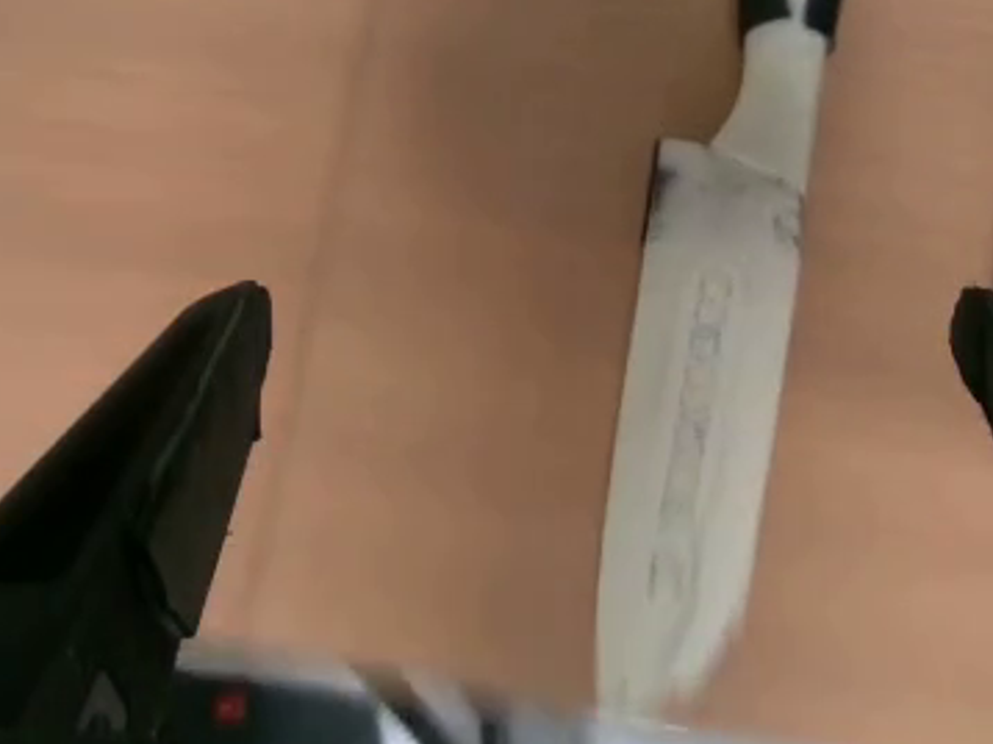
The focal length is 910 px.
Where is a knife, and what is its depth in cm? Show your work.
Pixel: (725, 351)
Opposite edges: (643, 261), (797, 285)
Span in pixels = sqrt((797 - 643)^2 + (285 - 261)^2) = 156 px
True span: about 5.0 cm
Depth = focal length * true span / span in pixels = 910 * 5.0 / 156 = 29.2 cm
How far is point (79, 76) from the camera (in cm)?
31.4
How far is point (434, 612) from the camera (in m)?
0.284
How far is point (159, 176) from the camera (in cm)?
30.8
